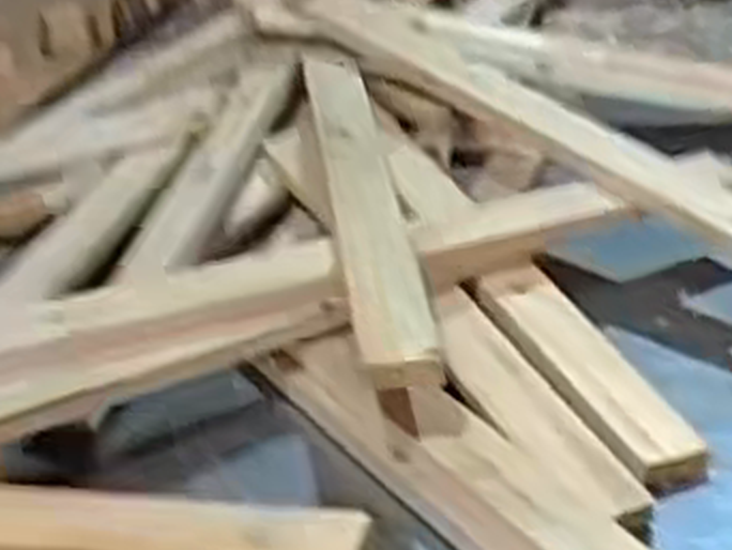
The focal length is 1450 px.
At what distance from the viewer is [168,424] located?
0.861m

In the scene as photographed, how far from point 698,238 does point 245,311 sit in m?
0.310

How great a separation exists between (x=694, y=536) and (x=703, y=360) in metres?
0.171

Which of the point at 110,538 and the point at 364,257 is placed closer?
the point at 110,538

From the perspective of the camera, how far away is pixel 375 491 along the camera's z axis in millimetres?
751

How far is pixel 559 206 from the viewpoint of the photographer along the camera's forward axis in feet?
3.020

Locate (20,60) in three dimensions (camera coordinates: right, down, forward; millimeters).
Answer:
(-326, -201, 1426)

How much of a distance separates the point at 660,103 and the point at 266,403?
47.9 cm

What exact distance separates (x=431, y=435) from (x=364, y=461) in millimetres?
51

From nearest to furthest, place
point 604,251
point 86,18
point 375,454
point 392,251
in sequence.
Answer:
1. point 375,454
2. point 392,251
3. point 604,251
4. point 86,18

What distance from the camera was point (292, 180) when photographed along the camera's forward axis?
3.480 feet

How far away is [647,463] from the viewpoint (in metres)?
0.735

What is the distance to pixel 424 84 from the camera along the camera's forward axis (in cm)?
110.3

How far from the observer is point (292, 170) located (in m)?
1.057

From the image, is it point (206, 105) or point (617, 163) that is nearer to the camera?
point (617, 163)

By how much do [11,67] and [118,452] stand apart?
2.282 ft

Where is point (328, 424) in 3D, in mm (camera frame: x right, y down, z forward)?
(-21, 83, 801)

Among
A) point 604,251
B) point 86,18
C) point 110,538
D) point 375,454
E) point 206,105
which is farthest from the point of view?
point 86,18

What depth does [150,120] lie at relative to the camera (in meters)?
1.126

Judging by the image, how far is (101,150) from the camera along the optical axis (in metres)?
1.125

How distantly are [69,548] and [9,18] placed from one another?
2.957 feet

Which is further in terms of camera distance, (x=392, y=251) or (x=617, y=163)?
(x=617, y=163)

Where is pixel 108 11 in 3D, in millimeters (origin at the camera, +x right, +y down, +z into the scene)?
(-247, -253, 1449)
